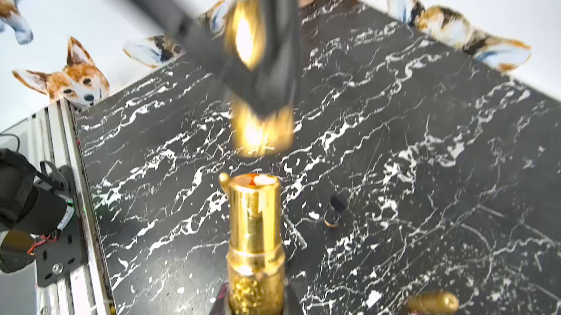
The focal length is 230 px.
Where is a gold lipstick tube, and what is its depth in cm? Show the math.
Location: (257, 256)
Edges: (227, 270), (284, 266)
Size in the image = sqrt((284 - 227)^2 + (270 - 266)^2) = 57 px
True size ≈ 1.8 cm
Depth = focal length * true size / size in the image = 230 * 1.8 / 57 = 7.3 cm
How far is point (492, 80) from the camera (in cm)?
38.8
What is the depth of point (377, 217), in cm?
31.3
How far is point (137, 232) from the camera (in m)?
0.36
